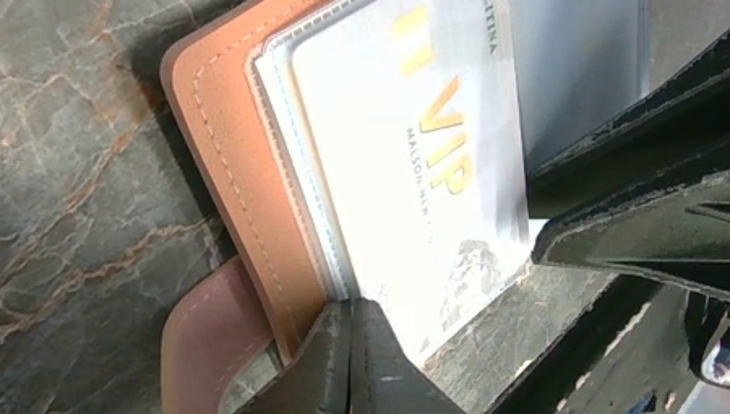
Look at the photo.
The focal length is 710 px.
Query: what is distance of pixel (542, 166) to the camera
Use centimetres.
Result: ~18.0 centimetres
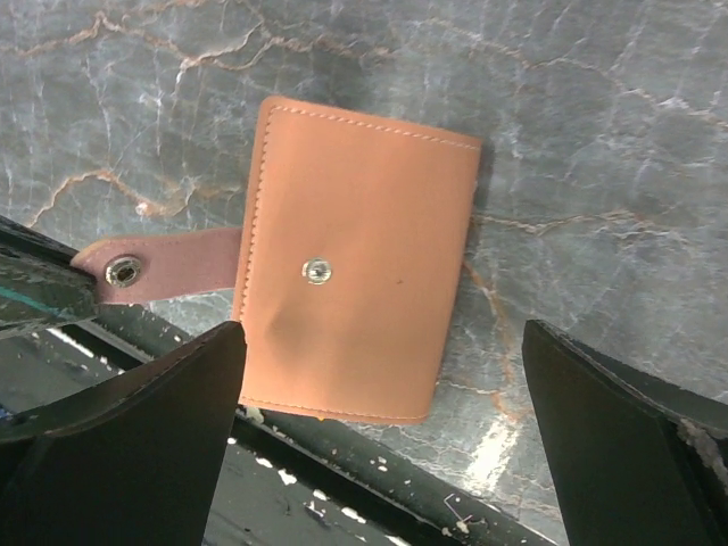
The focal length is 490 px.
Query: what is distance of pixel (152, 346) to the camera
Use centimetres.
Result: ~24.2 centimetres
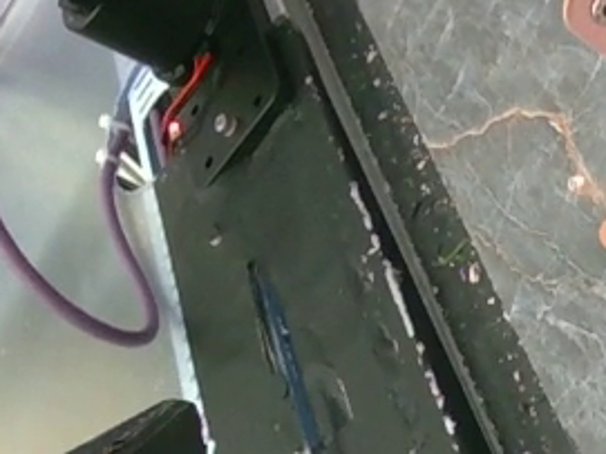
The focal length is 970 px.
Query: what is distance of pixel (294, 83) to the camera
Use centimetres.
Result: ~44.5 centimetres
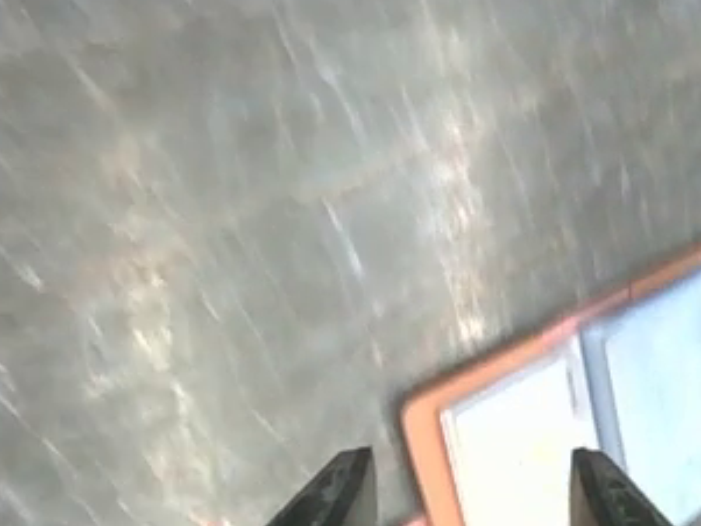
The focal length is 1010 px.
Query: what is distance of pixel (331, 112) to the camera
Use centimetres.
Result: ~28.9 centimetres
